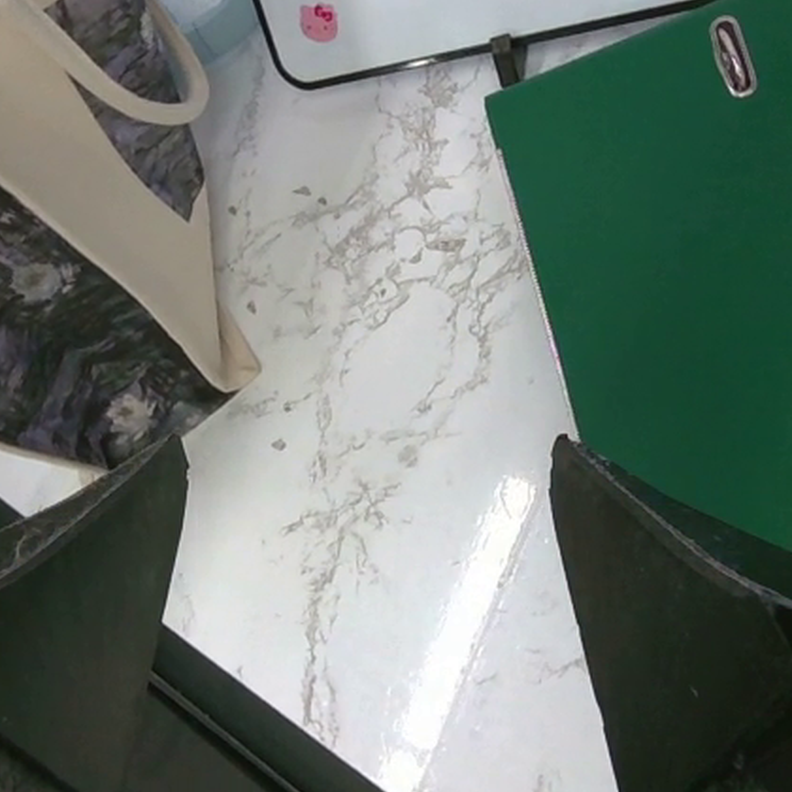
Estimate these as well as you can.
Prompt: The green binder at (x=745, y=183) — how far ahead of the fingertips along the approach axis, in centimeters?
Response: It's 20.1 centimeters.

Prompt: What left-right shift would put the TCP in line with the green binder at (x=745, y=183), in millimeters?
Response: For the green binder at (x=745, y=183): 176 millimeters right.

